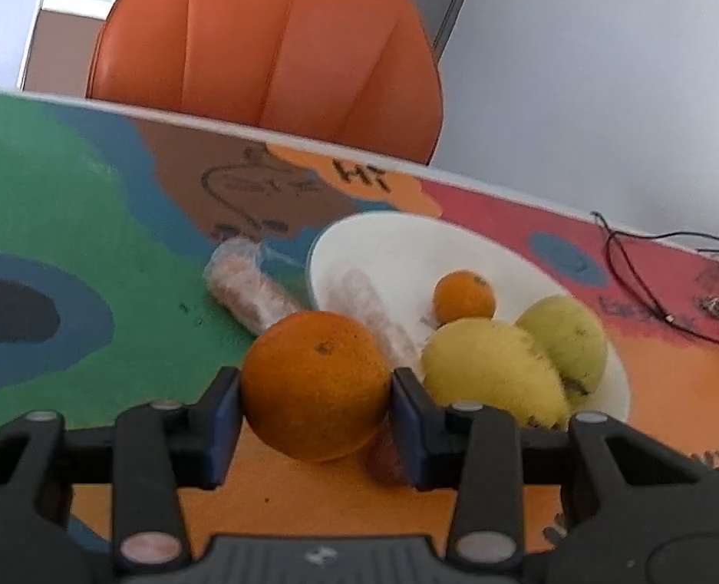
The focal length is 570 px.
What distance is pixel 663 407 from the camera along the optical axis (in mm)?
390

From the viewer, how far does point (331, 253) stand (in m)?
0.316

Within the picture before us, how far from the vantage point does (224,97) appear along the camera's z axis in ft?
2.354

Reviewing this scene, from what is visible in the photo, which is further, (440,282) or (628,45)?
(628,45)

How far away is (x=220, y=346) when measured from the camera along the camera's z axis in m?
0.280

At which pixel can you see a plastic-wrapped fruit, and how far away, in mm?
(364, 291), 299 mm

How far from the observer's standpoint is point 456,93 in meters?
1.828

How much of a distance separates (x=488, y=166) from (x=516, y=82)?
265 millimetres

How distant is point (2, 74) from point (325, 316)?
1.993 meters

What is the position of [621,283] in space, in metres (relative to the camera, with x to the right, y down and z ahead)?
(0.274, -0.005, 0.553)

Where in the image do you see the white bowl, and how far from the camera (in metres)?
[372, 242], 0.354 metres

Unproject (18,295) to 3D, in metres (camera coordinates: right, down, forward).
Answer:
(-0.168, 0.004, 0.248)

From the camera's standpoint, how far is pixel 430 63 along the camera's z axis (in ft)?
2.483

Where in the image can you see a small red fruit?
(384, 456)

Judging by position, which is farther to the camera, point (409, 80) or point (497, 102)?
point (497, 102)

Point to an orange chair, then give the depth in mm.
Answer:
(272, 41), 721 mm

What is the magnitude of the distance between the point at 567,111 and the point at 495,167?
1.019 feet

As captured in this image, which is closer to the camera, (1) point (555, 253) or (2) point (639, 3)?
(1) point (555, 253)

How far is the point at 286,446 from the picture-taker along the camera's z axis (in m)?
0.129

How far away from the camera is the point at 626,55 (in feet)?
3.795

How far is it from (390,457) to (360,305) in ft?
0.264
